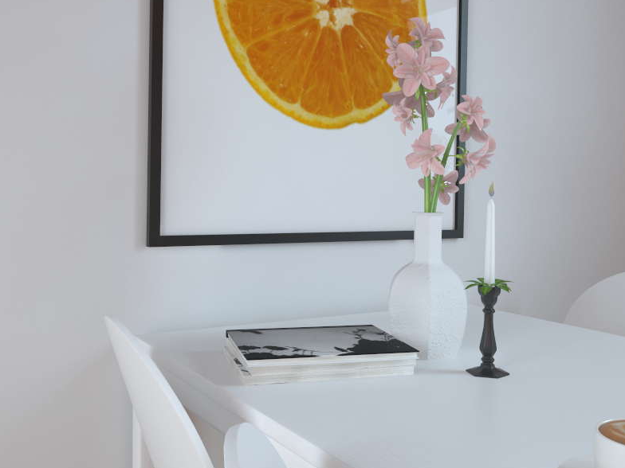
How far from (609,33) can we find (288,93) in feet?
3.64

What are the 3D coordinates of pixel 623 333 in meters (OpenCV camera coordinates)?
(0.75, 0.24, 1.71)

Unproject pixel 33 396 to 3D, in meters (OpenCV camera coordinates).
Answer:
(-0.49, 0.29, 1.27)

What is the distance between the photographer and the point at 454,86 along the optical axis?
1719 millimetres

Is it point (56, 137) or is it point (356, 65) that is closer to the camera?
point (56, 137)

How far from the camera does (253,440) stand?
0.59 m

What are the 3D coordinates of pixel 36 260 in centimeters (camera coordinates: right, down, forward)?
(-49, 5, 125)

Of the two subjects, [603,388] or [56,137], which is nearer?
[603,388]

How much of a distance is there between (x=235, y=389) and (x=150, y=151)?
0.55m

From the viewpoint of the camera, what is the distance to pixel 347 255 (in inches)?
62.8

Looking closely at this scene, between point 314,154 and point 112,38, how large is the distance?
477 mm

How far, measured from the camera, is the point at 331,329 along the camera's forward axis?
120 cm

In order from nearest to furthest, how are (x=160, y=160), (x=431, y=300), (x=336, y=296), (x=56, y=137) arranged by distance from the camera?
(x=431, y=300) → (x=56, y=137) → (x=160, y=160) → (x=336, y=296)

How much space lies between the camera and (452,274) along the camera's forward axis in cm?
118

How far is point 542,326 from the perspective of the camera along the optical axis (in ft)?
4.81

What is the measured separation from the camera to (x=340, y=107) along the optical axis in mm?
1551

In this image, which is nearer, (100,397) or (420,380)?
(420,380)

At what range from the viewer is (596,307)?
1.77 m

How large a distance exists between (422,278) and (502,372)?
193mm

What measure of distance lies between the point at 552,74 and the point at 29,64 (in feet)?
4.44

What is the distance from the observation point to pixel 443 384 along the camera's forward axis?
3.34 feet

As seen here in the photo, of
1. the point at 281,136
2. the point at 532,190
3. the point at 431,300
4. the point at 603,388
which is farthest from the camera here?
the point at 532,190

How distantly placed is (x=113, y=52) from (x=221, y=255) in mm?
444
